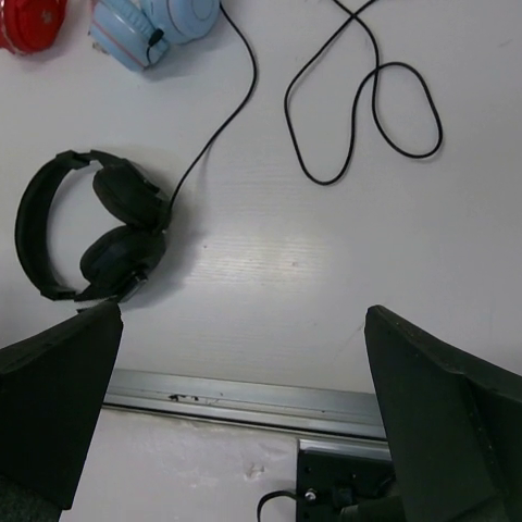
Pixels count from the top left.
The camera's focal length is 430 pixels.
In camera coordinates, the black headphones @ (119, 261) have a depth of 41.1 cm.
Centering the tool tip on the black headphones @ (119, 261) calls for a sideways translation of 12.9 cm left.
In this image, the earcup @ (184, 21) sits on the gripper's left.
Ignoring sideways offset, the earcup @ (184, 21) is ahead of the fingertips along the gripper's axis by 37.6 cm.
